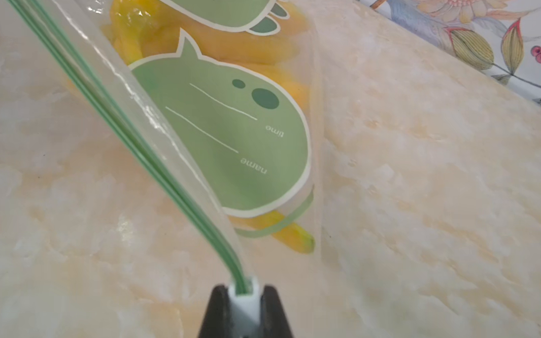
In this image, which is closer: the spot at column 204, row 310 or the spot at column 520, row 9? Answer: The spot at column 204, row 310
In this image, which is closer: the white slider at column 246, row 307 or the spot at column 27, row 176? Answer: The white slider at column 246, row 307
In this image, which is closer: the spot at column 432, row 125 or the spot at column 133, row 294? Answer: The spot at column 133, row 294
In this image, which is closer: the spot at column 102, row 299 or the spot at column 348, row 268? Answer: The spot at column 102, row 299
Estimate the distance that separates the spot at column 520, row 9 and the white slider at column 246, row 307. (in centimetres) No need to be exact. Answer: 48 cm
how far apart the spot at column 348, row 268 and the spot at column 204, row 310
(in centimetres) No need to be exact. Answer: 11 cm
